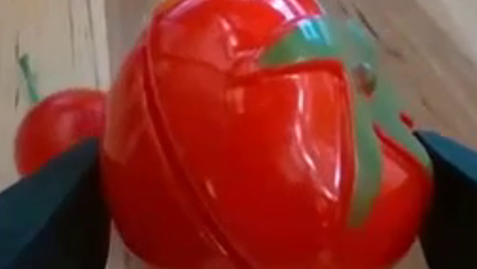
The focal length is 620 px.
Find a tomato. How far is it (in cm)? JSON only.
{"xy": [260, 173], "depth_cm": 7.6}
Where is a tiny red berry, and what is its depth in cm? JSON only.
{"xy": [57, 124], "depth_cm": 11.5}
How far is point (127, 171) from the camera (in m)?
0.084
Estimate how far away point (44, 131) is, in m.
0.115
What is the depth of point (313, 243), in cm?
7.6
